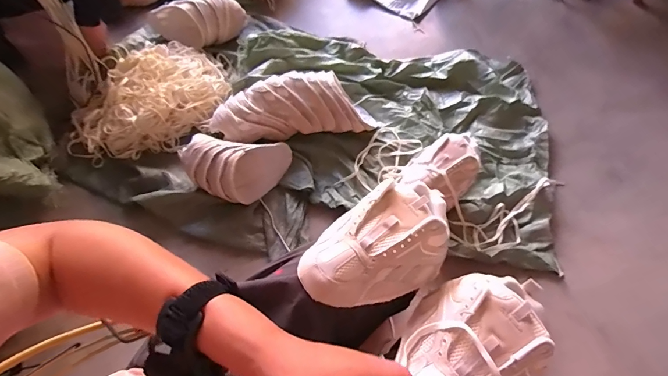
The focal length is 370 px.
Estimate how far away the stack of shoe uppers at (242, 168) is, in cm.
101.5
